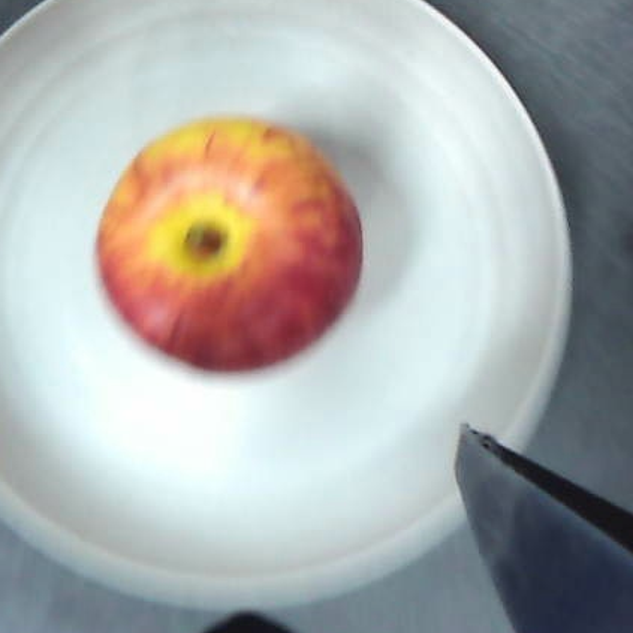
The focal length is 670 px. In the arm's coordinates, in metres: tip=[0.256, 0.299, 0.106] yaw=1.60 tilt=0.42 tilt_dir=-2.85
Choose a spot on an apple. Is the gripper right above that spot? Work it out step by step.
Apple: at (231, 244)
Where the gripper would land: (269, 399)
Offset right in the image ~ -0.006 m
Offset up in the image ~ 0.044 m
Image right, in the arm's axes = (cos(yaw), sin(yaw)) = (cos(1.60), sin(1.60)) = (-0.029, 1.000)
Image up, in the arm's axes = (-sin(yaw), cos(yaw)) = (-1.000, -0.029)
Move = offset right * image right + offset up * image up = -0.006 * (-0.029, 1.000) + 0.044 * (-1.000, -0.029) = (-0.044, -0.007) m
Target = tip + move = (0.256, 0.299) + (-0.044, -0.007) = (0.212, 0.292) m
Distance to move = sqrt((-0.044)**2 + (-0.007)**2) = 0.045 m
Lined up (within 0.02 m)? 0.045 >= 0.02, so no
